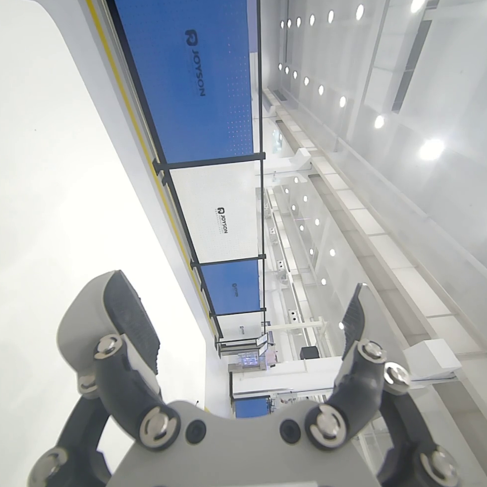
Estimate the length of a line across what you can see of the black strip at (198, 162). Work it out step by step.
Physical size: about 103.7 cm
Endpoints: (159, 167), (265, 155)
Size in pixels = sqrt((265 - 159)^2 + (167 - 155)^2) = 107 px
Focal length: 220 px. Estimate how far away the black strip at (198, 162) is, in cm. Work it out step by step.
Depth = focal length * physical size / size in pixels = 220 * 103.7 / 107 = 213.2 cm
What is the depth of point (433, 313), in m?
3.23
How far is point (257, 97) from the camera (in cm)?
190.5
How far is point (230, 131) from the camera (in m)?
2.01
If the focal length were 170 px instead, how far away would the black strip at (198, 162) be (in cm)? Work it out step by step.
Depth = focal length * physical size / size in pixels = 170 * 103.7 / 107 = 164.8 cm
